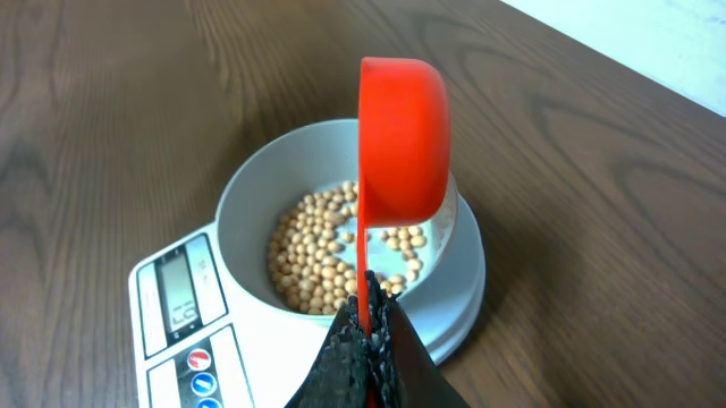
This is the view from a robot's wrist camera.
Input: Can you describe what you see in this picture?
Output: A bowl partly filled with small, round, tan pieces sits on a white digital scale, with a bright red-orange object in front of it and dark gripper parts at the bottom edge.
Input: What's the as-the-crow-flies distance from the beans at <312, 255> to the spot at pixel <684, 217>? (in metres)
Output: 0.250 m.
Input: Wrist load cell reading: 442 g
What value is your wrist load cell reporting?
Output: My wrist load cell is reporting 442 g.
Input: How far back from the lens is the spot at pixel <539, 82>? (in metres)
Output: 0.349 m.
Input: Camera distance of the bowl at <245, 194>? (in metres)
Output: 0.202 m.
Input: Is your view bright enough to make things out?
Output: Yes, the scene is lit well enough to see the main objects clearly.
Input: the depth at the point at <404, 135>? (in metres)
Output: 0.101 m.
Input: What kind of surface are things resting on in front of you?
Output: They are on a brown surface with a wood-grain pattern.
